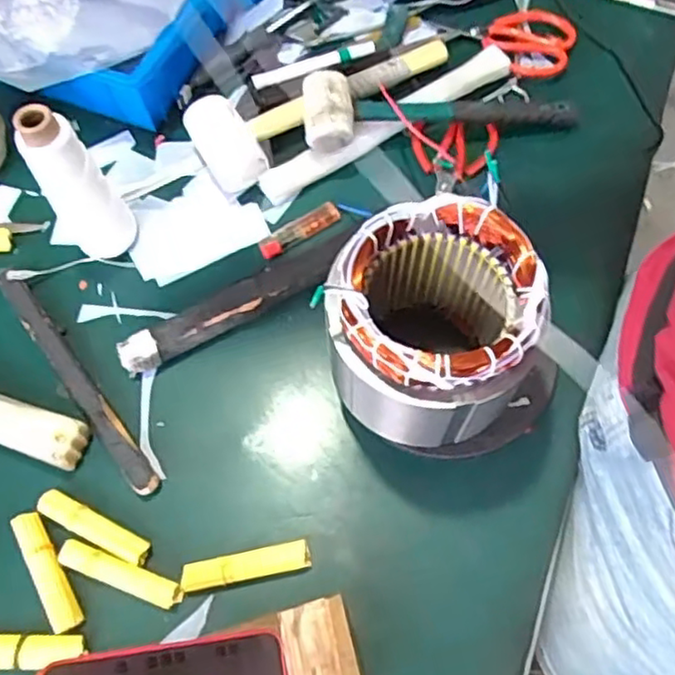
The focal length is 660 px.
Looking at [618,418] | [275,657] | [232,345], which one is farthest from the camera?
[232,345]

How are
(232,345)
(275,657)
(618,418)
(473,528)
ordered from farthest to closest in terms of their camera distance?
(232,345), (473,528), (275,657), (618,418)

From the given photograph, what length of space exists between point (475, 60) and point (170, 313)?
41.8 cm

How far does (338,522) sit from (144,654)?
174mm

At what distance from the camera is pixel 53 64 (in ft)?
2.02

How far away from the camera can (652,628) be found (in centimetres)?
44.9

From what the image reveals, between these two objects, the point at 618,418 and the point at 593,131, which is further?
the point at 593,131

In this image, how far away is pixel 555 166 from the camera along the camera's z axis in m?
0.68

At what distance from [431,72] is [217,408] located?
1.380ft

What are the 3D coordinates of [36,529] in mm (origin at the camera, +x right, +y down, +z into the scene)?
(-240, 152, 540)

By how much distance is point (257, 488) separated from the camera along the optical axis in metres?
0.56

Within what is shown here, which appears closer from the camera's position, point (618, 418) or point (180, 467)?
point (618, 418)

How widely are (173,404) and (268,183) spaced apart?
0.786 ft

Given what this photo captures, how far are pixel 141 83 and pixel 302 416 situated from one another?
0.37 meters

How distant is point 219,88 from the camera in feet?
2.41

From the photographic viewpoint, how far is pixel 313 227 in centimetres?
65.2

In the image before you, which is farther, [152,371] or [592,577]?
[152,371]

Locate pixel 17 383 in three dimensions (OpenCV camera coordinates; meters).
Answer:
(-0.281, 0.040, 0.590)

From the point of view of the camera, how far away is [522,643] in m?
0.52

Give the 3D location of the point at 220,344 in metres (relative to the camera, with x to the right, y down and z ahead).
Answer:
(-0.107, 0.006, 0.608)

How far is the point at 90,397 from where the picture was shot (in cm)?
57.9

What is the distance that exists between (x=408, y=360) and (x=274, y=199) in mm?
314

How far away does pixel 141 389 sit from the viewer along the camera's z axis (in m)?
0.60
